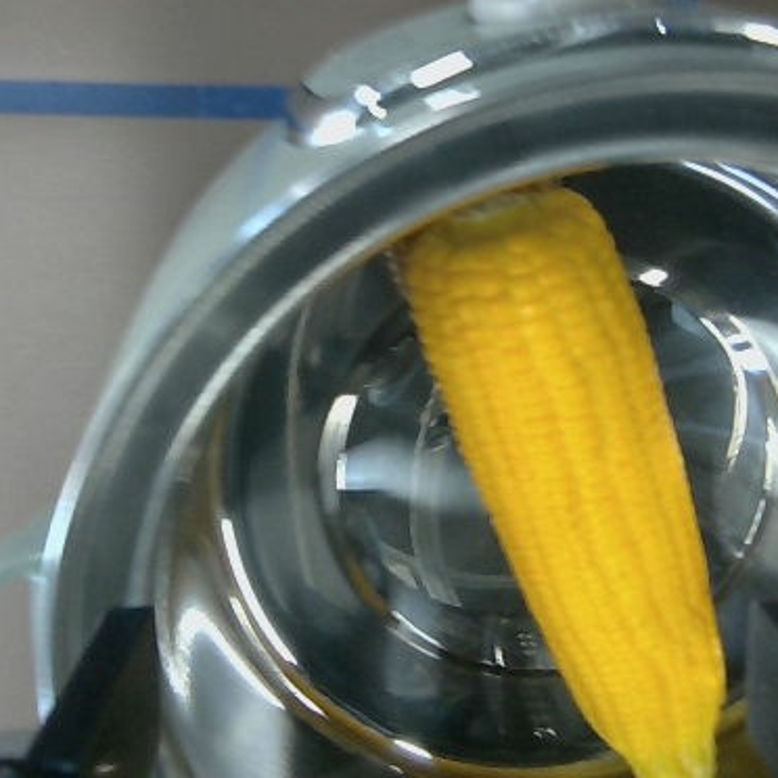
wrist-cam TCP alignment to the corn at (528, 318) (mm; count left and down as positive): [-21, -44]
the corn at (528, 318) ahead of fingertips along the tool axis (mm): 48
